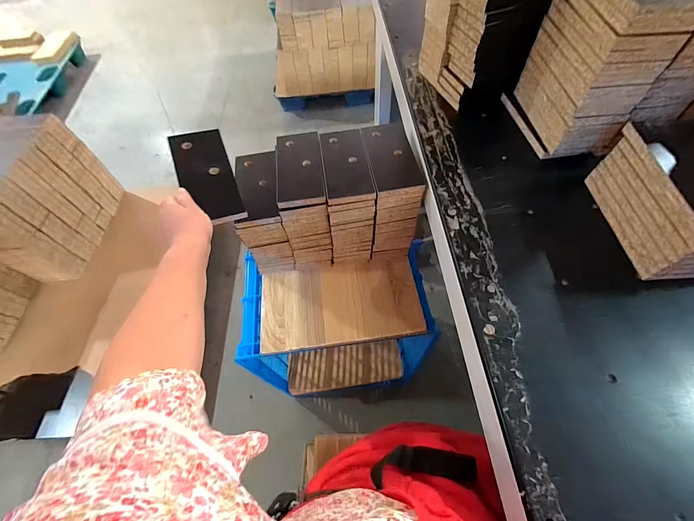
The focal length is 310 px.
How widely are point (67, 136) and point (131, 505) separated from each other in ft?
6.60

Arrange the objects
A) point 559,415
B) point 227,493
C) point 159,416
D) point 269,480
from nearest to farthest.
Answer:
point 227,493 < point 159,416 < point 559,415 < point 269,480

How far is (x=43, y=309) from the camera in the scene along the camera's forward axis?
143.3 centimetres

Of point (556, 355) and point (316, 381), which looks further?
point (316, 381)

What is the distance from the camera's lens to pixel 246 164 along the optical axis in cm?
67.8

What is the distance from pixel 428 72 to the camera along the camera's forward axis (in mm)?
707

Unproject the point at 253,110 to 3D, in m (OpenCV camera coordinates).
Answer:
(-0.758, -1.219, 2.494)

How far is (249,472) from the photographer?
1.18m

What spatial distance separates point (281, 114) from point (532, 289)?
2.45 m

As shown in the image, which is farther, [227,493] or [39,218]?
[39,218]

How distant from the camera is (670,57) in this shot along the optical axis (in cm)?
40.6

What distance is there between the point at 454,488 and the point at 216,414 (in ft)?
3.62

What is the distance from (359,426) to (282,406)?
346 millimetres

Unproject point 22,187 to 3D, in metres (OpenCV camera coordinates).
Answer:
(-1.393, -0.313, 1.317)

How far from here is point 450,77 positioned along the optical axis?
653 mm

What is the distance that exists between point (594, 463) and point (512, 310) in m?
0.18

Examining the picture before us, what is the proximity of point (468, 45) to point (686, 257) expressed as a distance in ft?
1.59

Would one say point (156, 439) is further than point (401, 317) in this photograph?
No

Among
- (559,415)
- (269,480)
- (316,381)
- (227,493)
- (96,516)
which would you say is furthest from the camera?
(269,480)

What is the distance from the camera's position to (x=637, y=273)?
17.25 inches

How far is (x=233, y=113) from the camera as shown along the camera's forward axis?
250.1 cm

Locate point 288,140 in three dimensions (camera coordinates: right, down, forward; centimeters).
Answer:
(-12.8, -26.1, 66.7)

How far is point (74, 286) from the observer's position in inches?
59.96
